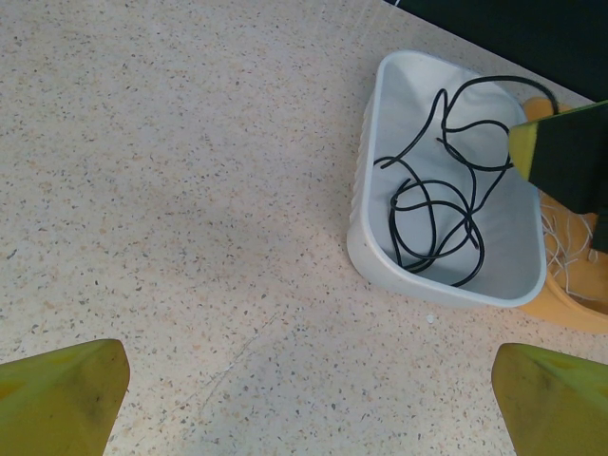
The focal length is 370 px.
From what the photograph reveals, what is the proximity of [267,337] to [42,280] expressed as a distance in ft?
0.526

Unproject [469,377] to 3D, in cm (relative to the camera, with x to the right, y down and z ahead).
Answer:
(14.2, 12.8, 31.3)

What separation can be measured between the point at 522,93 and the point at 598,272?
0.854 ft

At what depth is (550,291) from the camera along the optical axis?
298mm

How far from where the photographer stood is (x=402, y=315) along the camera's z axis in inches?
12.54

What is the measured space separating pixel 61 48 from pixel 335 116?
10.27 inches

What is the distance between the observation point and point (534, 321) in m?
0.358

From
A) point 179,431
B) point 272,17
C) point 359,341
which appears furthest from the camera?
point 272,17

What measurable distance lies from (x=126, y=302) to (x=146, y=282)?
0.062ft

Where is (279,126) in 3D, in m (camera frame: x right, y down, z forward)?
(-0.024, -0.098, 0.361)

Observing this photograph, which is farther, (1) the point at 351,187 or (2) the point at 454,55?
(2) the point at 454,55

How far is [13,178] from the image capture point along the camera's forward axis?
270 millimetres

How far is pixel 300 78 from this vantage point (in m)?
0.396

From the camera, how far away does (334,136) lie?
1.240ft

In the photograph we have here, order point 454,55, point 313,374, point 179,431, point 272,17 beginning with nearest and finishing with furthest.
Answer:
1. point 179,431
2. point 313,374
3. point 272,17
4. point 454,55

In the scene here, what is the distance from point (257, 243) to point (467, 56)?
415 mm

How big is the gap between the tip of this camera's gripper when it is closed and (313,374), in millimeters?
199

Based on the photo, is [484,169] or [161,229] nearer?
[161,229]

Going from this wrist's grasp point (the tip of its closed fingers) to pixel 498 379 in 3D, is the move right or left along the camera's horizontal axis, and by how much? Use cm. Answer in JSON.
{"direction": "right", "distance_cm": 4.7}

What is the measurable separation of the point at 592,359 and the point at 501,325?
10.7cm

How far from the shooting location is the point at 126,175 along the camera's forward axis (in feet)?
0.972

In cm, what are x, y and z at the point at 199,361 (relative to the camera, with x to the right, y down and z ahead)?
(-7.3, 9.4, 25.8)

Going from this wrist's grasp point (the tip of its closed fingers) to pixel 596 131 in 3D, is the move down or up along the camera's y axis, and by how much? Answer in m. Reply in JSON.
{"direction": "up", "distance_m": 0.082}

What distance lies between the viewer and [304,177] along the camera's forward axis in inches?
13.64

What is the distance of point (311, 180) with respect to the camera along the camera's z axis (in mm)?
347

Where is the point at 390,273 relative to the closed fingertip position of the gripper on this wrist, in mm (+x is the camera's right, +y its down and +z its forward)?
(60, -2, 169)

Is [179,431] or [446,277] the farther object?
[446,277]
